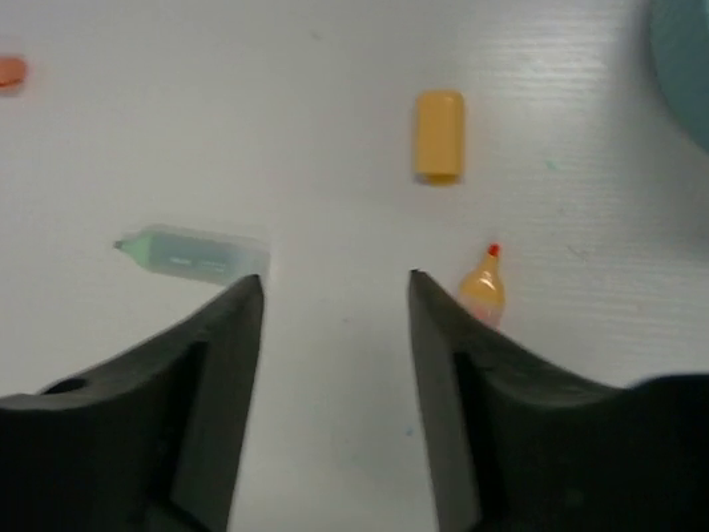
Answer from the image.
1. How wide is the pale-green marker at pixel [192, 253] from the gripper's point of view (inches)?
1.1 in wide.
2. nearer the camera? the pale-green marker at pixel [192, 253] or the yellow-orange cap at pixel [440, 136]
I'd say the yellow-orange cap.
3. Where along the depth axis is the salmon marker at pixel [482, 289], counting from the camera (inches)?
Roughly 10.0 in.
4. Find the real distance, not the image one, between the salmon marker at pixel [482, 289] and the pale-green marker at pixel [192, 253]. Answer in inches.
I get 6.4 in.
